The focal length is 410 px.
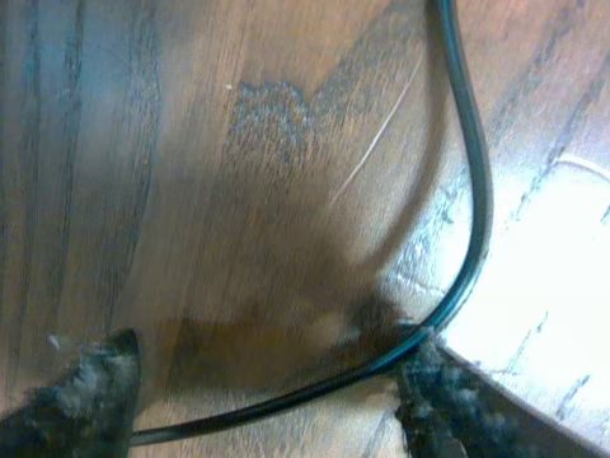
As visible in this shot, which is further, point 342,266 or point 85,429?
point 342,266

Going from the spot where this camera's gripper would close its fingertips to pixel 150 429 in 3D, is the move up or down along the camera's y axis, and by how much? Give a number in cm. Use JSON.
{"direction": "down", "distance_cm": 1.8}

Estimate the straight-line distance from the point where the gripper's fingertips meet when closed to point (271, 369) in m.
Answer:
0.006

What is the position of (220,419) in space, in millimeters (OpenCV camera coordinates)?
(-22, 48, 103)

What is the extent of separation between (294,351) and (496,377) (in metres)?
0.047

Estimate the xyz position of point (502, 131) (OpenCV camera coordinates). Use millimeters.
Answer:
(40, -20, 88)

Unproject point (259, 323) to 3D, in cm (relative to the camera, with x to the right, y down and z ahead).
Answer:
(-1.1, 2.2, 9.7)

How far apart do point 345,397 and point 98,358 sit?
2.27 inches

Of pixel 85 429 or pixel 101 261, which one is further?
pixel 101 261

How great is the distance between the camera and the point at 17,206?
0.298 feet

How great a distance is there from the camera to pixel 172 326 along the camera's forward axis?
9.8 centimetres

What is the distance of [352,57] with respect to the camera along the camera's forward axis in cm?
8.4

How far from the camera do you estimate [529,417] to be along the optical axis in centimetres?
6.5

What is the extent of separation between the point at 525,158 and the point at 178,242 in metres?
0.076

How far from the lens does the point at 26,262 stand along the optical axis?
0.308 feet

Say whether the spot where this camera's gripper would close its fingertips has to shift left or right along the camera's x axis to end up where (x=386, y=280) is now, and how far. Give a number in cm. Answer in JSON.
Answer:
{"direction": "right", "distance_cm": 2.9}

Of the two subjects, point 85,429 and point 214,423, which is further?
point 214,423

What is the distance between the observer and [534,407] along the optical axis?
0.334 ft

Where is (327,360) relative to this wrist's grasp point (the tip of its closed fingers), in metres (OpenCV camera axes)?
(0.016, -0.003, 0.005)

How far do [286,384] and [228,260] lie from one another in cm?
3.4

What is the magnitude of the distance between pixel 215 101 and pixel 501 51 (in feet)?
0.189

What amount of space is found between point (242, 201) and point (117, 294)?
0.039 m

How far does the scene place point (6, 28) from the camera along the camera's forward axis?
8.2 cm

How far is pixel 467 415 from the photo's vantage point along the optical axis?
71 millimetres

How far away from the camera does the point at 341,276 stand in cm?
9.5
